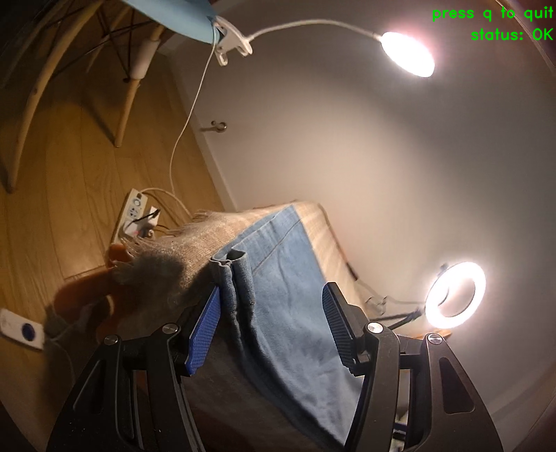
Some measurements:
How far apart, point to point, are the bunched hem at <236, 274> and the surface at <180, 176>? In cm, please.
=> 61.4
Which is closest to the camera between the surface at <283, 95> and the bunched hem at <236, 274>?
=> bunched hem at <236, 274>
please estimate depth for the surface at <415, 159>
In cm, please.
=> 56.2
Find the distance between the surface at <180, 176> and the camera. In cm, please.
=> 63.5
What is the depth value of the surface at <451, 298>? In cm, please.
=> 54.9
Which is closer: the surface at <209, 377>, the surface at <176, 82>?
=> surface at <209, 377>
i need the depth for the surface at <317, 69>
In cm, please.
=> 59.9
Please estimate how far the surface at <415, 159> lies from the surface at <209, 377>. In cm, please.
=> 73.8
